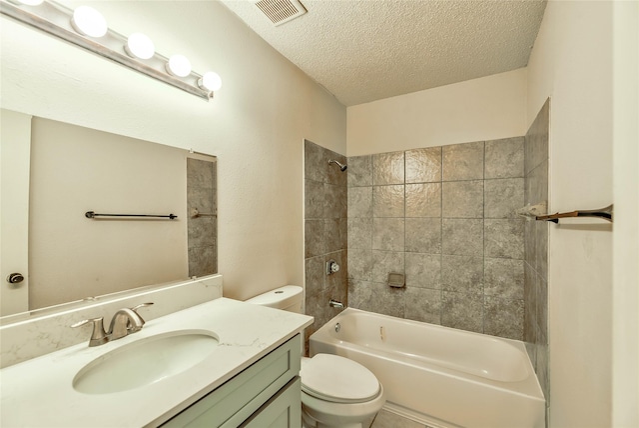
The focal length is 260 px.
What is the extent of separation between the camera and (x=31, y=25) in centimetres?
76

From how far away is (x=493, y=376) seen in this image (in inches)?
73.9

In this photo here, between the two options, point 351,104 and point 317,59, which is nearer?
point 317,59

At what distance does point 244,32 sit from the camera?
1473 mm

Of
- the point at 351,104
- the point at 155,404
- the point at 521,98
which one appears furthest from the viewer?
the point at 351,104

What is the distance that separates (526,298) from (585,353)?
1188 millimetres

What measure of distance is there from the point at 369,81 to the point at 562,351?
2.03 meters

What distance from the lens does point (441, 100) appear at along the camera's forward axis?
2.17 m

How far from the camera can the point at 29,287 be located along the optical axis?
0.77m

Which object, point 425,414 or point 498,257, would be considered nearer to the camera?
point 425,414

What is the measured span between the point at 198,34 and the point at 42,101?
72cm

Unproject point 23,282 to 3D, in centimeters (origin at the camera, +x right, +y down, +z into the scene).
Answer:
(-87, 20, 76)

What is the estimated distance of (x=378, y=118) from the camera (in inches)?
96.6

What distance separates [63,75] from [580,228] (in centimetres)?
178

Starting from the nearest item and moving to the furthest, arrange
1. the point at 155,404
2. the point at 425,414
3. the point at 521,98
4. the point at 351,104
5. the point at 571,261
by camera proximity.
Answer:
the point at 155,404 < the point at 571,261 < the point at 425,414 < the point at 521,98 < the point at 351,104

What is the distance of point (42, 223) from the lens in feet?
2.59

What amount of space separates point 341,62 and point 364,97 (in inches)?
24.1

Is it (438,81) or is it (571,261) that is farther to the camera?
(438,81)

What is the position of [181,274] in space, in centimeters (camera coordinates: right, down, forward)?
(-63, 27, 117)

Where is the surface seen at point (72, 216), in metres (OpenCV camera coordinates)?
(-0.82, 0.01, 0.85)

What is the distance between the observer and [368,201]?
2461mm

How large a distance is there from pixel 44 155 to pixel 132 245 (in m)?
0.39

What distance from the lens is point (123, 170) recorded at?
98 centimetres
